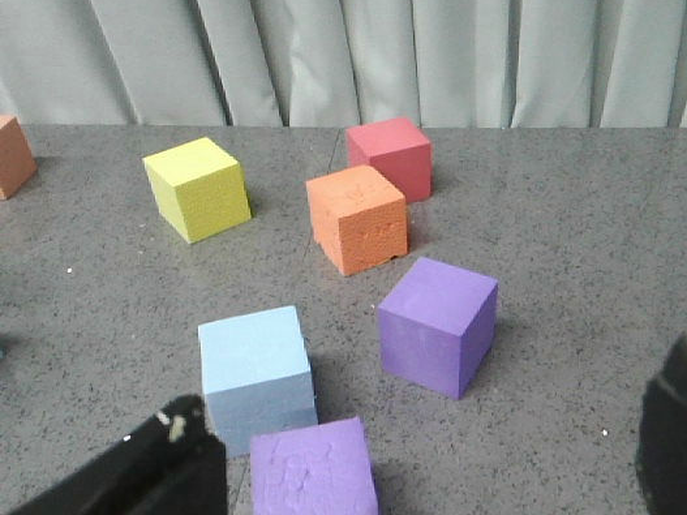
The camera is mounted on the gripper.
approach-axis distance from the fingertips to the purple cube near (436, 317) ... 26.5 centimetres
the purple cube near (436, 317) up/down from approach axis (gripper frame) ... 10.3 centimetres down
